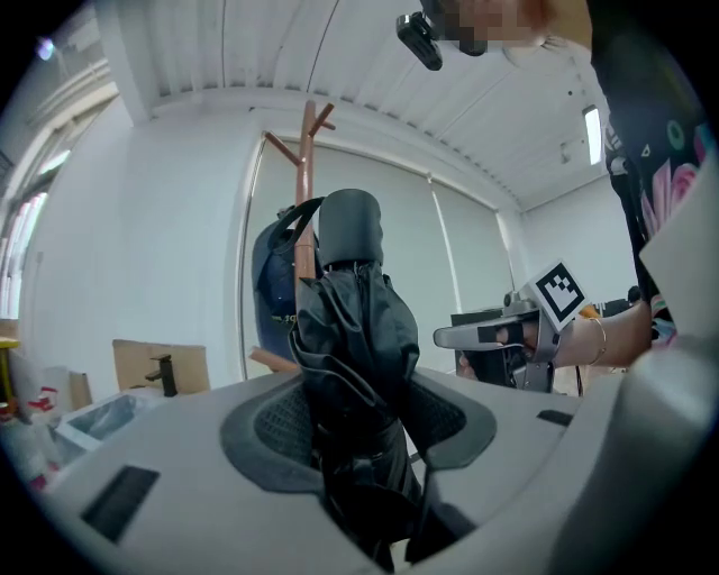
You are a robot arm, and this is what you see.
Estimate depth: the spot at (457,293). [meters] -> 1.632 m
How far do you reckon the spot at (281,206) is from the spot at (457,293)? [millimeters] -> 1799 mm
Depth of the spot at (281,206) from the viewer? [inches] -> 42.9 in
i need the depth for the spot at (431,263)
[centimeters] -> 154.3 cm
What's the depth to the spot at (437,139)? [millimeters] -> 1642 mm
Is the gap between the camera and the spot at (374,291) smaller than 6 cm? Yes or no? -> No
